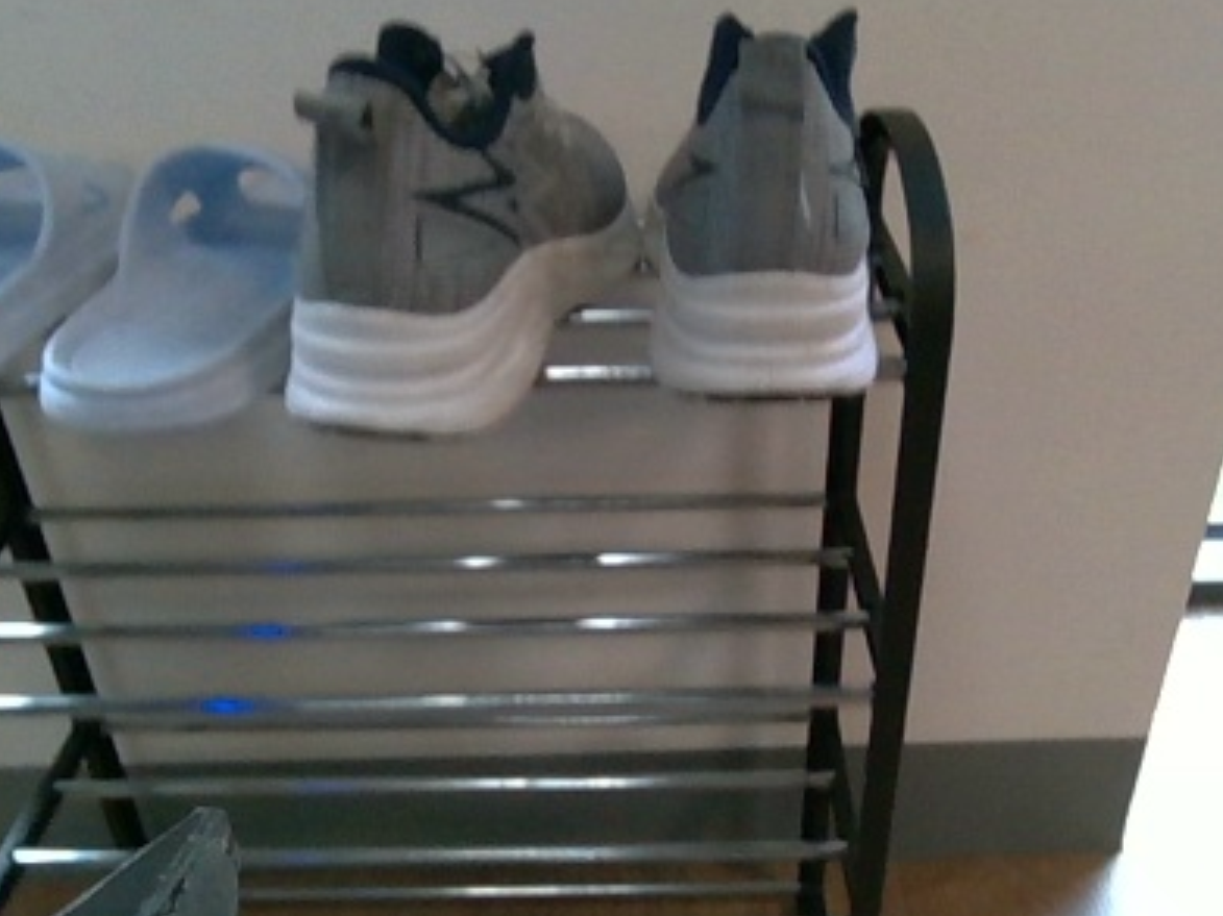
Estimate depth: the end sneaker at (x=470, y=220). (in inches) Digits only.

16.5

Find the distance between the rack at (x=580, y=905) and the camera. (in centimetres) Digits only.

83.5

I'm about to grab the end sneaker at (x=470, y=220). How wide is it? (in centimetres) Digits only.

12.1

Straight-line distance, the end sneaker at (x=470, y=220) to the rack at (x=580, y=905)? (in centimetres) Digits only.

53.7

